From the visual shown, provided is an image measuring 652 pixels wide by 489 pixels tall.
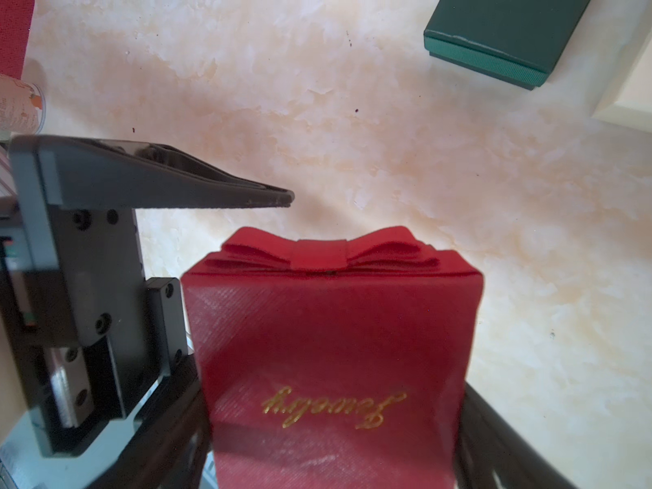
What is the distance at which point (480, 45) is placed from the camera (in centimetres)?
17.6

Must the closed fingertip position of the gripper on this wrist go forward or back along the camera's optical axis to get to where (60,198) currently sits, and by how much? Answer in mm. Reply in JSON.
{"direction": "back", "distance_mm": 17}

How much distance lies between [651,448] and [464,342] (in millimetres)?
250

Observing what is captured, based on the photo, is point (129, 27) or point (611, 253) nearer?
point (611, 253)

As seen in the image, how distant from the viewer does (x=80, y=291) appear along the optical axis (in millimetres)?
92

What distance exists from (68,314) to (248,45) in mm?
281

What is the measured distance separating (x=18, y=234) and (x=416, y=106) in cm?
24.3

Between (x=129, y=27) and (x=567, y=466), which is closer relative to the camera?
(x=567, y=466)

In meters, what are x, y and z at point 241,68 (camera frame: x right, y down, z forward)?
(-0.087, -0.171, 0.280)

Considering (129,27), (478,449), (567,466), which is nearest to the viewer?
(478,449)

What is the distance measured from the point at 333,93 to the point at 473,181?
0.14 meters

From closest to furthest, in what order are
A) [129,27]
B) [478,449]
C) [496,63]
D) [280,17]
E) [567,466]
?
[478,449]
[496,63]
[567,466]
[280,17]
[129,27]

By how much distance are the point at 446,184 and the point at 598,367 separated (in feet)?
0.53

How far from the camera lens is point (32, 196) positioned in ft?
0.26

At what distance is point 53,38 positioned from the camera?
0.39 meters

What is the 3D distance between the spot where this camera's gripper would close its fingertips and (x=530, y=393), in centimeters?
20.2

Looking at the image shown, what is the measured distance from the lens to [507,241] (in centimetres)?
20.9

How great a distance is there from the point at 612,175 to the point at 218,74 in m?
0.35

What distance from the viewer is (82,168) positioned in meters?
0.08

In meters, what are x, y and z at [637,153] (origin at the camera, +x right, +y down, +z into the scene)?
(0.207, -0.056, 0.179)

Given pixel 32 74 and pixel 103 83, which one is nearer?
pixel 103 83

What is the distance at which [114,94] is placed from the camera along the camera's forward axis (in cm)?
35.2

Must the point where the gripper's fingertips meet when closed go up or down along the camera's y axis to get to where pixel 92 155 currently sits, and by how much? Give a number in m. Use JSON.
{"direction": "up", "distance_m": 0.072}

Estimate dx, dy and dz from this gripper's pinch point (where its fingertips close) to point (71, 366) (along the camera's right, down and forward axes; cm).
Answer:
(-9.4, -0.6, 0.5)

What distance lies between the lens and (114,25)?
0.34 metres

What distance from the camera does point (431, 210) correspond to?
0.740 ft

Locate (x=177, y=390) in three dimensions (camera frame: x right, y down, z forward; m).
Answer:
(-0.072, 0.067, 0.136)
